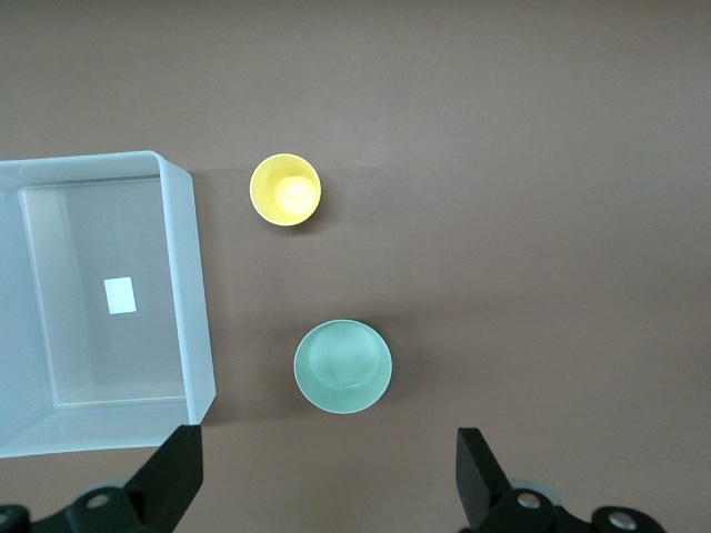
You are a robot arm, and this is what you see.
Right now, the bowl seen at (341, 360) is 41.0 cm from the gripper tips.
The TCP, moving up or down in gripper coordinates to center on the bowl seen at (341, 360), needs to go 9.1 cm down.
